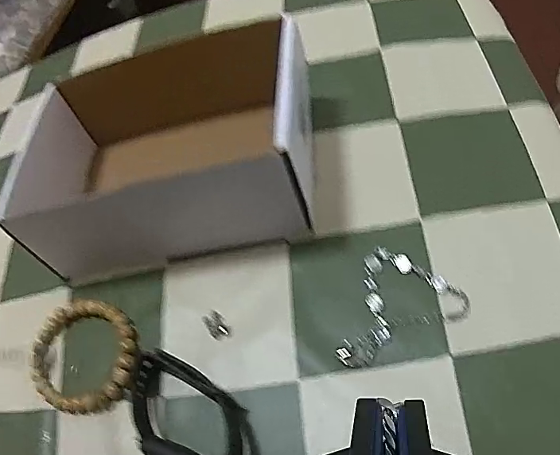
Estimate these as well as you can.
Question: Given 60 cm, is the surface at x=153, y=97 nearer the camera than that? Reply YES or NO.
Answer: YES

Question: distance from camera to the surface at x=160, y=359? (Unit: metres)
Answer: about 0.243 m

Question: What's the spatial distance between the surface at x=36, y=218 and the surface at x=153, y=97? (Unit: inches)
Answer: about 5.1 in

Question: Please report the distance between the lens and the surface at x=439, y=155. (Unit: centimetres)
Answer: about 28.9 cm

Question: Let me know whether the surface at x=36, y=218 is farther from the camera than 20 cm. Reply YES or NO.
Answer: YES

